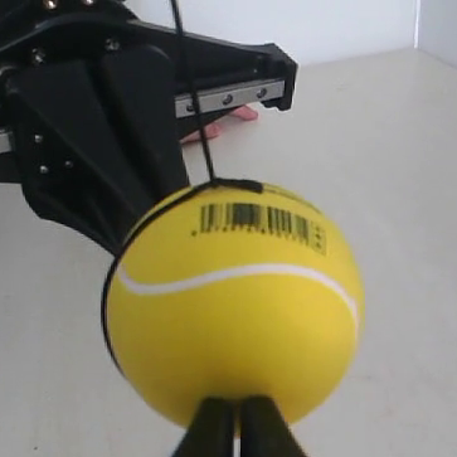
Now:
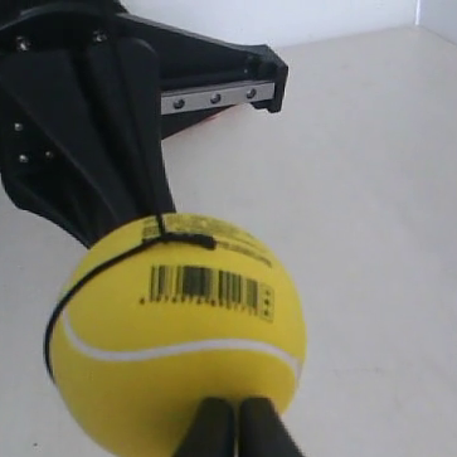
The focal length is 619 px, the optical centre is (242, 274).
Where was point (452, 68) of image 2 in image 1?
[451, 89]
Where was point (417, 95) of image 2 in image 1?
[416, 114]
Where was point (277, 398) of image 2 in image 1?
moved
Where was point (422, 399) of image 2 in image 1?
[418, 406]
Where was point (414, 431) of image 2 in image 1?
[410, 437]
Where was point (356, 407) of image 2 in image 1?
[353, 414]
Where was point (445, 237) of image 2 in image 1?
[442, 250]
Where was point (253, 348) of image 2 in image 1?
moved
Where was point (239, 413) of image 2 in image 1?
on the gripper
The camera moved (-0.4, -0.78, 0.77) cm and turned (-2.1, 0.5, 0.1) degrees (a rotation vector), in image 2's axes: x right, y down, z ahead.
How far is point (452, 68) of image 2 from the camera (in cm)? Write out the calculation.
In image 1: (451, 89)
Lens distortion: small
Corrected for the turn = (451, 89) rotated by (2.1, -0.5, -0.1) degrees = (447, 64)
Parallax in x = 447 − 452 = -5 px, too small to triangulate
Depth ≈ 72.9 cm
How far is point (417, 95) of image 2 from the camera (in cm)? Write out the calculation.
In image 1: (416, 114)
Lens distortion: small
Corrected for the turn = (416, 114) rotated by (2.1, -0.5, -0.1) degrees = (412, 90)
Parallax in x = 412 − 417 = -5 px, too small to triangulate
Depth ≈ 67.4 cm
